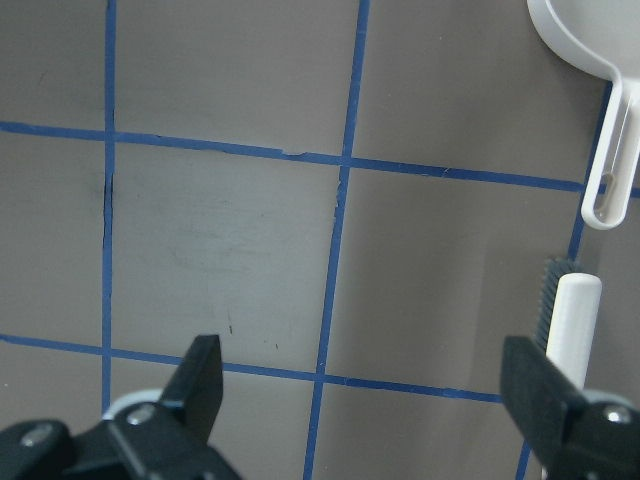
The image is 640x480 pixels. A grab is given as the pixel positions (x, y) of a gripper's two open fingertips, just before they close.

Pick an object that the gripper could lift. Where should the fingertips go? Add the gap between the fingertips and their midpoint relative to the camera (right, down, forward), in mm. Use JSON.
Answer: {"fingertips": [[525, 322], [598, 322]], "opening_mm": 71, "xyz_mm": [231, 81, 448]}

